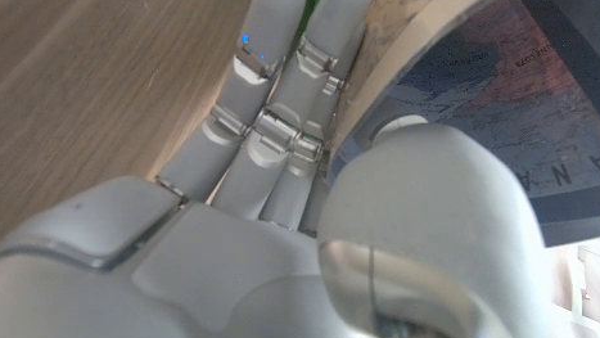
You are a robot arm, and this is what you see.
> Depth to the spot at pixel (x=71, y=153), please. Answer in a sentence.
Looking through the camera, the spot at pixel (x=71, y=153) is about 16.4 cm away.
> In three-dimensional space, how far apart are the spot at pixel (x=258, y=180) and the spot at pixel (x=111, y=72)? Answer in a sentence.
As the crow flies, the spot at pixel (x=258, y=180) to the spot at pixel (x=111, y=72) is 13.9 cm.
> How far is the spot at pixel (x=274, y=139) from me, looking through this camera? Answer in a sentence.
Along the camera's viewing axis, the spot at pixel (x=274, y=139) is 9.7 cm out.
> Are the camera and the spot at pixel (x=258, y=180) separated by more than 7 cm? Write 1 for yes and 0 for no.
1
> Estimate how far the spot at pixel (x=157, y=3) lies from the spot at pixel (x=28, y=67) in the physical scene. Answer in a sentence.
The direct distance between the spot at pixel (x=28, y=67) and the spot at pixel (x=157, y=3) works out to 9.0 cm.
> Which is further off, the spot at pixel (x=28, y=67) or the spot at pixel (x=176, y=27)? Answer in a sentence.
Given the spot at pixel (x=28, y=67) and the spot at pixel (x=176, y=27), the farther one from the lens is the spot at pixel (x=176, y=27).
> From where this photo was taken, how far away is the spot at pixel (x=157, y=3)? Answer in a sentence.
Looking through the camera, the spot at pixel (x=157, y=3) is about 19.3 cm away.
